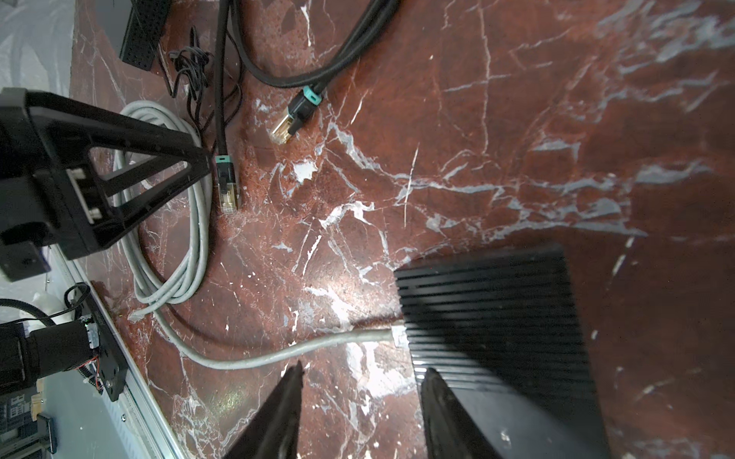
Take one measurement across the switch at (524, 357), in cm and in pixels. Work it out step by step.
Actual size ≈ 6.5 cm
Edges: (416, 378), (586, 346)
Size in the image = √((586 - 416)² + (378 - 346)²) = 173 px
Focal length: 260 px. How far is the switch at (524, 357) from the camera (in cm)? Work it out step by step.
Distance from the camera = focal length × actual size / size in the image = 260 × 6.5 / 173 = 9.8 cm
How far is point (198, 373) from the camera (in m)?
0.270
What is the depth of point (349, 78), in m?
0.160
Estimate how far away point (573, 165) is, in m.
0.108
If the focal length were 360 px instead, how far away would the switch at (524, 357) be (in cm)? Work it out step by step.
Distance from the camera = focal length × actual size / size in the image = 360 × 6.5 / 173 = 13.5 cm
